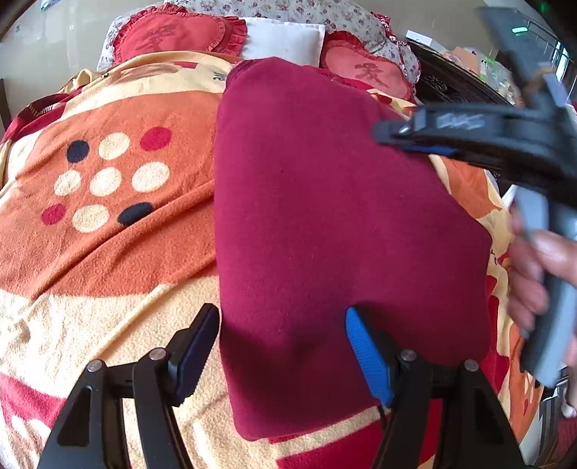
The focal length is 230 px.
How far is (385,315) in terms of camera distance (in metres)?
0.110

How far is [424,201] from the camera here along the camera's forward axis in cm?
13.2

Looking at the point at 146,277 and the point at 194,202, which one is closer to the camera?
the point at 146,277

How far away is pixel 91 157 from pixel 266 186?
0.659ft

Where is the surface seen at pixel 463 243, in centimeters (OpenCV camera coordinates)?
(12.1, 0.4, 12.6)

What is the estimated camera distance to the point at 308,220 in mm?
120

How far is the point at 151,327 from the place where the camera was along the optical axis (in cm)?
12.1

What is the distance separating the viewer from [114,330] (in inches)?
4.37

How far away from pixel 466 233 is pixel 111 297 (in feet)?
0.835

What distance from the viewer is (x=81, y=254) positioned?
128mm

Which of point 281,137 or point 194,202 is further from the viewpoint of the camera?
point 194,202

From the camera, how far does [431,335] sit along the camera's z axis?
108mm

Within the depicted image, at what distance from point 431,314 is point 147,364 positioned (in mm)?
142

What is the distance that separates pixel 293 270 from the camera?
0.111 metres

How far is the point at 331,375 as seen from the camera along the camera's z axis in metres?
0.097

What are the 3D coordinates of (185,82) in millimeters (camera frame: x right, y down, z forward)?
(-131, -201, 232)

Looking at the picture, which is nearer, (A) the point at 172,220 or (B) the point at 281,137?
(B) the point at 281,137

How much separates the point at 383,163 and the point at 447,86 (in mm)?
1215

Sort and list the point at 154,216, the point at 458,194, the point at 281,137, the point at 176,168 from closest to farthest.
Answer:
the point at 281,137 < the point at 154,216 < the point at 176,168 < the point at 458,194

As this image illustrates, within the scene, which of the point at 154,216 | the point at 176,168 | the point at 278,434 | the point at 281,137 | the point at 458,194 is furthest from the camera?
the point at 458,194

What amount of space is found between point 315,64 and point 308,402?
2.759 ft

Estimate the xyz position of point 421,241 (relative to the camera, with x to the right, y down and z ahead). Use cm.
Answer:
(8.0, 0.3, 12.4)

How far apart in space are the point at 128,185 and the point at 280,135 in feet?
0.473
